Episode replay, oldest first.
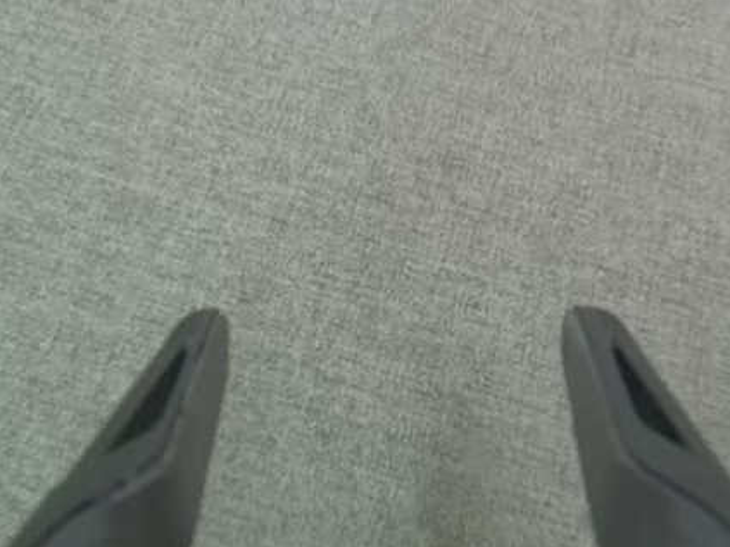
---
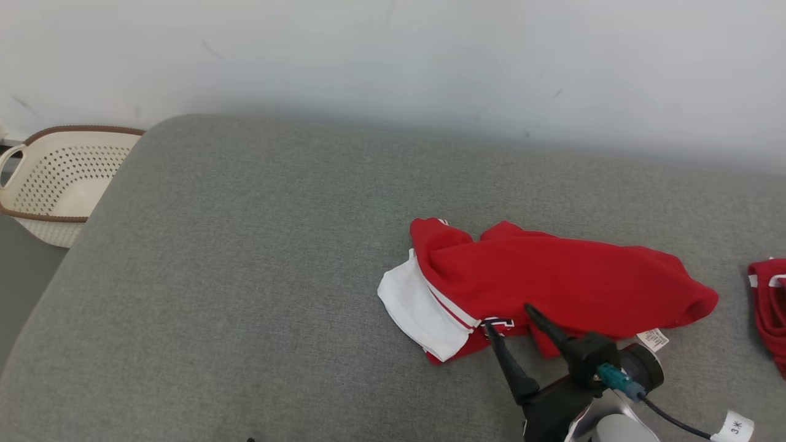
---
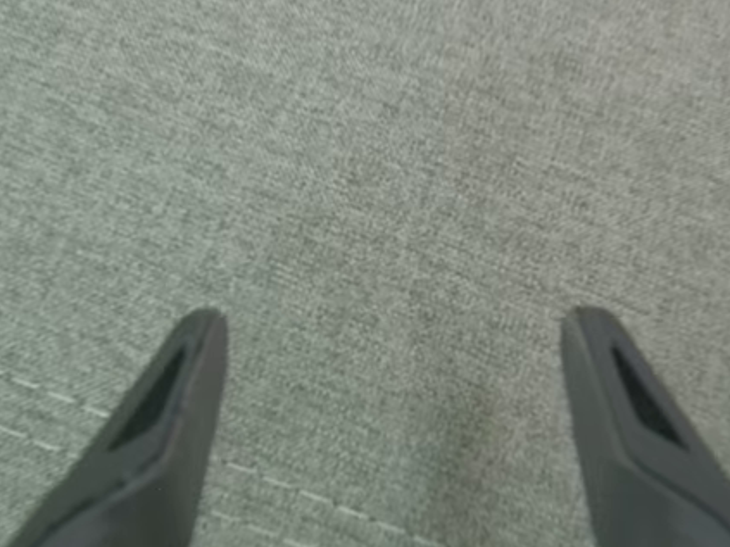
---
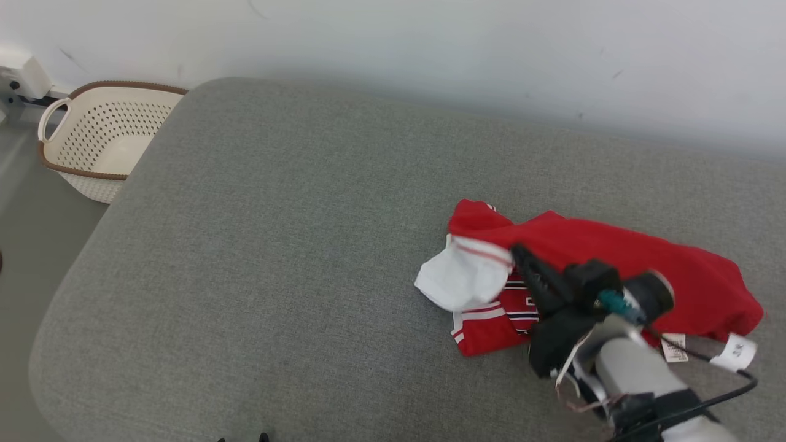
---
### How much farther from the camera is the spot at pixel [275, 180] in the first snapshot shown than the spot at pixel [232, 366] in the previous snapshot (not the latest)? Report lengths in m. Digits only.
0.023

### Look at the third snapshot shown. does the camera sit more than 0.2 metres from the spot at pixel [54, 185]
No

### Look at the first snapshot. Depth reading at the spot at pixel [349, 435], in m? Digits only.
0.137

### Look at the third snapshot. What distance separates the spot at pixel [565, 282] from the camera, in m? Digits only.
0.142

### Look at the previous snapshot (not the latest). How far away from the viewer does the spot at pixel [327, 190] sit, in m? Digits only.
0.145

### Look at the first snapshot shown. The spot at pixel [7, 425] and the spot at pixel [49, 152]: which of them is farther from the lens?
spot at pixel [49, 152]

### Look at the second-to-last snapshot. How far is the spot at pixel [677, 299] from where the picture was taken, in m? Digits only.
0.143

